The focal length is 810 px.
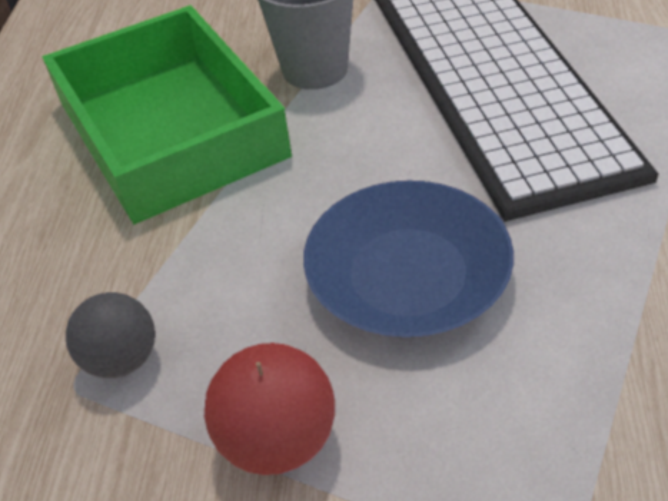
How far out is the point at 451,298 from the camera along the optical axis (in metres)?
0.569

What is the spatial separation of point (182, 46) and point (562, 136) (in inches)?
14.53

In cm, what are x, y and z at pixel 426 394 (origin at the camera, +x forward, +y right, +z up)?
(52.2, 6.0, -9.3)

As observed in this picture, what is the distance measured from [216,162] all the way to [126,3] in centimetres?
32.5

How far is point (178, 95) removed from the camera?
2.487 ft

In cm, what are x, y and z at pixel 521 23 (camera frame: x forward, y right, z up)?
(77.0, 17.9, 21.6)

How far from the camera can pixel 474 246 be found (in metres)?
0.592

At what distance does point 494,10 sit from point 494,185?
24.6 cm

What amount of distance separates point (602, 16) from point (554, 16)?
0.156 feet

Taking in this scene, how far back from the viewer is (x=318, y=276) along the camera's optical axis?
57.1 cm

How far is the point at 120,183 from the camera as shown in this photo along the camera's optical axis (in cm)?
62.0

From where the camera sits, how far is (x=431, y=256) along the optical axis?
1.957 feet

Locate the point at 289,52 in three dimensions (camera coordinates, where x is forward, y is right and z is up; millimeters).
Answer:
(722, -39, 174)

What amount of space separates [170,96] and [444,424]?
0.417 meters

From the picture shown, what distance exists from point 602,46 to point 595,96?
0.099 m

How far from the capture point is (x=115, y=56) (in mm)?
757

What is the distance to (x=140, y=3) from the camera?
880 millimetres

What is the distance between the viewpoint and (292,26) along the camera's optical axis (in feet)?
2.280
